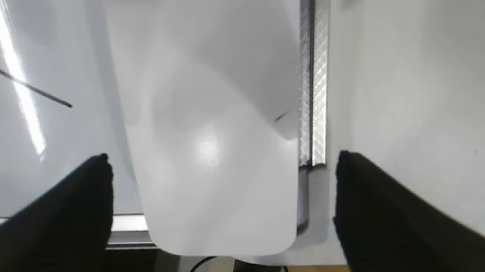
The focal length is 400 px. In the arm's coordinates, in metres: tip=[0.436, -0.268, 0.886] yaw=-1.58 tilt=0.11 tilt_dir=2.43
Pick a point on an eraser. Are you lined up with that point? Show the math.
Eraser: pixel (207, 86)
Where the gripper would land: (225, 140)
Error right in the image: about -0.007 m
Error up in the image: about 0.019 m
Image right, in the arm's axes = (cos(yaw), sin(yaw)) = (cos(-1.58), sin(-1.58)) = (-0.009, -1.000)
Image up, in the arm's axes = (-sin(yaw), cos(yaw)) = (1.000, -0.009)
Move = error right * image right + error up * image up = -0.007 * (-0.009, -1.000) + 0.019 * (1.000, -0.009) = (0.019, 0.007) m
Target = tip + move = (0.436, -0.268) + (0.019, 0.007) = (0.455, -0.261) m
Distance to move = sqrt(0.019^2 + 0.007^2) = 0.02025 m
Lined up (within 0.02 m)? 0.02025 >= 0.02, so no
